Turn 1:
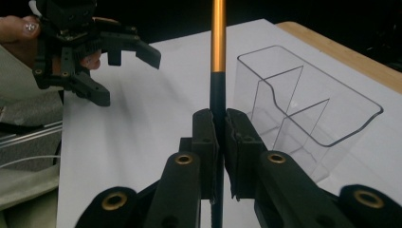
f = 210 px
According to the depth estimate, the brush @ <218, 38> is 9.5 centimetres from the camera.
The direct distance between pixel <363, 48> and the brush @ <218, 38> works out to 169.7 centimetres.
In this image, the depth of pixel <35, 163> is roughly 101.6 centimetres.
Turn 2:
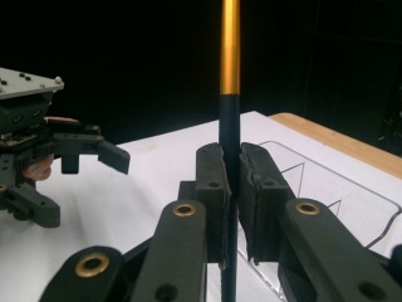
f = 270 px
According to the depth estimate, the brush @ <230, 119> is 9.7 centimetres from the camera.
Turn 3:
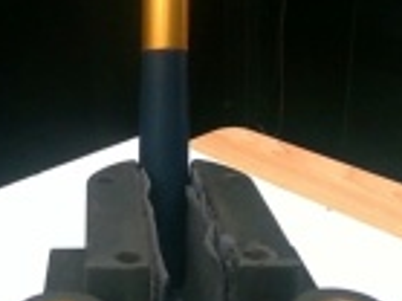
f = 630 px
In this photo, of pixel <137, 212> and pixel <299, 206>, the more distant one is pixel <299, 206>.
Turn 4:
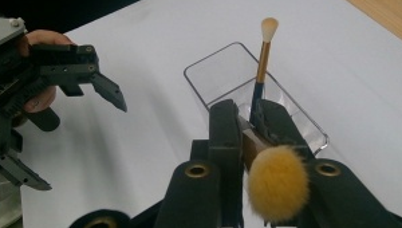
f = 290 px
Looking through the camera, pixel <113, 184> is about 33.6 centimetres away.
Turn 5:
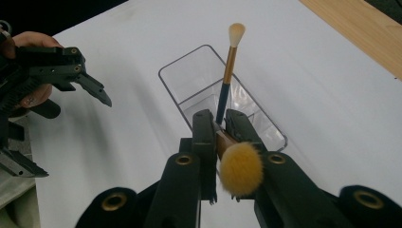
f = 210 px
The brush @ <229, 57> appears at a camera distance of 17.9 centimetres.
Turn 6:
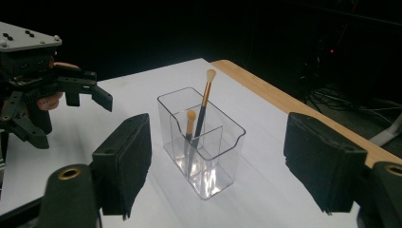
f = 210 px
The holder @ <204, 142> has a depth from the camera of 28.2 centimetres.
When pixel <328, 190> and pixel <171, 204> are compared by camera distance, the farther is pixel <171, 204>.
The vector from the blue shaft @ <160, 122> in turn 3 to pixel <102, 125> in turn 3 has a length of 111.3 centimetres.
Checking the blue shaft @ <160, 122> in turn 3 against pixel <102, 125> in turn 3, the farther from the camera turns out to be pixel <102, 125> in turn 3.
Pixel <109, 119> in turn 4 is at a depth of 38.6 centimetres.
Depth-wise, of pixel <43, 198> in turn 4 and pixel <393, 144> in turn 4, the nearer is pixel <393, 144> in turn 4.
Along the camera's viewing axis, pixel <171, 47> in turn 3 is 9.8 centimetres out.
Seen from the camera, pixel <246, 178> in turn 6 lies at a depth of 31.6 centimetres.
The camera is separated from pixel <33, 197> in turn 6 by 28.2 centimetres.
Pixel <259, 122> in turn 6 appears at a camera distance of 42.6 centimetres.
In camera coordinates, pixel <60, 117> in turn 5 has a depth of 32.9 centimetres.
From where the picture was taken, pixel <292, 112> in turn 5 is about 27.6 centimetres away.
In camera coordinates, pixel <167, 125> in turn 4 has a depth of 36.2 centimetres.
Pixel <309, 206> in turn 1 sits 4.7 centimetres from the camera.
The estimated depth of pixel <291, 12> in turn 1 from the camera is 128.3 centimetres.
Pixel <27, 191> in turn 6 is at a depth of 28.9 centimetres.
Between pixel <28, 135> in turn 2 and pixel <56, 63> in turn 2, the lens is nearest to pixel <28, 135> in turn 2.
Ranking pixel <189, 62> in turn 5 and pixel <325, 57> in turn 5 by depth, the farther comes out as pixel <325, 57> in turn 5.
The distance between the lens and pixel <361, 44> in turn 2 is 111.2 centimetres.
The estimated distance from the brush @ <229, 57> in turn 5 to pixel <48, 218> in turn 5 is 30.3 centimetres.
